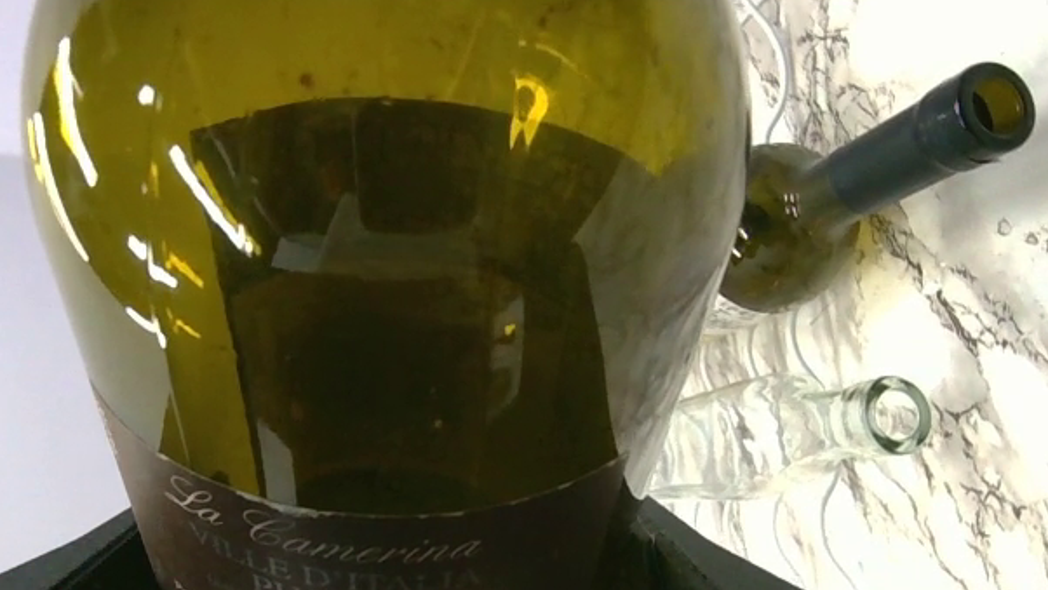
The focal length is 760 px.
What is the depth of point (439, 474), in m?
0.066
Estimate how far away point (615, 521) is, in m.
0.092
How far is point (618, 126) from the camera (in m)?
0.062
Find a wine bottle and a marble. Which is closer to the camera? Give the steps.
Wine bottle: at (770, 430), depth ≈ 39.1 cm
Marble: at (980, 542), depth ≈ 28.9 cm
Comparison: 28.9 < 39.1
Closer to the camera: marble
